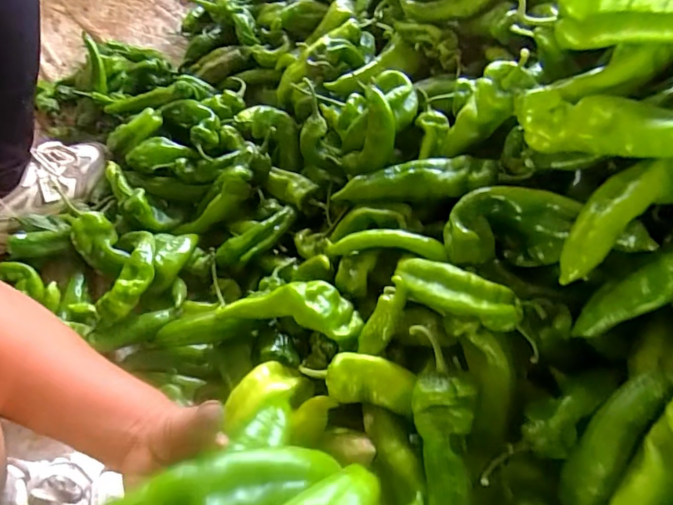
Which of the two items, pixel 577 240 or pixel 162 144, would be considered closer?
pixel 577 240

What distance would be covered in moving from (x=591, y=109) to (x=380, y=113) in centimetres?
21.2

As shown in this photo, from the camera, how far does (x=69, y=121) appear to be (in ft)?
2.850

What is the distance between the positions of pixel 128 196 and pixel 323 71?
1.097 ft

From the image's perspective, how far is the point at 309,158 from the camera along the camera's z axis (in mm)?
595

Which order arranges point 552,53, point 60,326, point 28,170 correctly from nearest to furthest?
point 60,326, point 552,53, point 28,170

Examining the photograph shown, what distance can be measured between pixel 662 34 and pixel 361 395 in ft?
1.341

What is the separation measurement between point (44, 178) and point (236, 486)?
602mm

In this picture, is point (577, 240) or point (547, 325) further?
point (547, 325)

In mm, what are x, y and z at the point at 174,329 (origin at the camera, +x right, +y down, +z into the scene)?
(-192, 89, 564)

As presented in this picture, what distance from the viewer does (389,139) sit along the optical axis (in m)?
0.525

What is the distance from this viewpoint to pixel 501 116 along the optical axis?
1.492ft

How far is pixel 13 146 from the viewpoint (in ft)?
2.029

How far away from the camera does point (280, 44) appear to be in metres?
0.819

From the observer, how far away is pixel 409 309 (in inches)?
19.60

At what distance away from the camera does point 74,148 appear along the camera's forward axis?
774 millimetres

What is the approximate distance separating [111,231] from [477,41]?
0.581 metres

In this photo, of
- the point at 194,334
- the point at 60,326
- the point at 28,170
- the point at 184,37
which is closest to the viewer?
the point at 60,326

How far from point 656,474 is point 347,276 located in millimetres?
310

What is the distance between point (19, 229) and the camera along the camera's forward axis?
680 mm

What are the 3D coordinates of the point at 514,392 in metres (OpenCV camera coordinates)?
(0.187, 0.146, 0.505)

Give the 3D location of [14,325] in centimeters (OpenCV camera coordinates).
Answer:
(-23.9, 5.3, 35.3)

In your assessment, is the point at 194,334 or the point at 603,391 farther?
the point at 194,334
